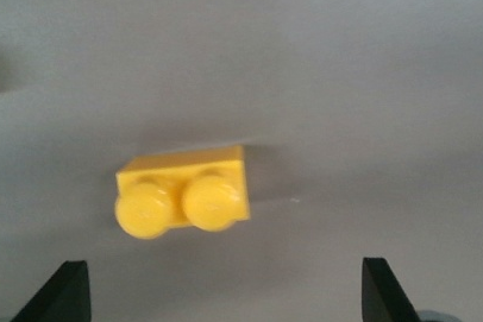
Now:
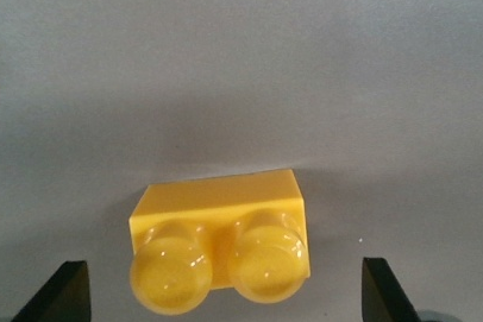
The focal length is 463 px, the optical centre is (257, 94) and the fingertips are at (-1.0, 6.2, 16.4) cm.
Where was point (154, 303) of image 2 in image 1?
[131, 225]
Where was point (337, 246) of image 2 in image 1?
[275, 202]
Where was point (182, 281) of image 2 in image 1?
[151, 211]
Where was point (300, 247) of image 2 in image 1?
[237, 194]
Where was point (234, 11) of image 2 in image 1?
[197, 27]
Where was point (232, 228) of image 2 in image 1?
[189, 180]
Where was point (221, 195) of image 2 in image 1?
[185, 160]
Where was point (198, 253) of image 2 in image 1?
[163, 194]
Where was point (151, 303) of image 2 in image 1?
[130, 226]
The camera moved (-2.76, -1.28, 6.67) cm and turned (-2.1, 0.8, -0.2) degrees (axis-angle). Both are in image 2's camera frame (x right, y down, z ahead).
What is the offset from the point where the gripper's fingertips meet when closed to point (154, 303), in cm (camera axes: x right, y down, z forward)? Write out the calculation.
In image 1: (131, 225)
Lens distortion: small
With the camera's turn undone = (131, 225) rotated by (2.1, -0.8, 0.2) degrees = (125, 207)
Disparity in y = 207 - 303 = -96 px
Pixels from centre = 207 - 94 = 113 px
Depth = (focal length · move down - pixels from centre · move ahead) / disparity = (463 · (-1.28) - 113 · 6.67) / (-96) = (-592.64 - 753.71) / (-96) = -1346.35 / (-96) = 14.0 cm
Right of the camera = (x - centre x) · depth / focal length = (154 - 257) · 14.0 / 463 = -3.1 cm
Down from the camera = (y - centre y) · depth / focal length = (303 - 94) · 14.0 / 463 = 6.3 cm
From the fingertips = (right, down, depth) - fingertips = (-3.1, 6.3, 14.0) - (-1.0, 6.2, 16.4) = (-2.1, 0.1, -2.4) cm
Would the fingertips close on that exact spot? maybe
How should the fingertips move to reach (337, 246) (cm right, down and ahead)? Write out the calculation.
In image 1: (275, 202)
Lens distortion: small
With the camera's turn undone = (275, 202) rotated by (2.1, -0.8, 0.2) degrees = (268, 184)
Disparity in x = 268 - 337 = -69 px
Pixels from centre = 268 - 257 = 11 px
Depth = (focal length · move right - pixels from centre · move ahead) / disparity = (463 · (-2.76) - 11 · 6.67) / (-69) = (-1277.88 - 73.37) / (-69) = -1351.25 / (-69) = 19.6 cm
Right of the camera = (x - centre x) · depth / focal length = (337 - 257) · 19.6 / 463 = 3.4 cm
Down from the camera = (y - centre y) · depth / focal length = (246 - 94) · 19.6 / 463 = 6.4 cm
From the fingertips = (right, down, depth) - fingertips = (3.4, 6.4, 19.6) - (-1.0, 6.2, 16.4) = (4.4, 0.2, 3.2) cm
Would the fingertips close on that exact spot? no
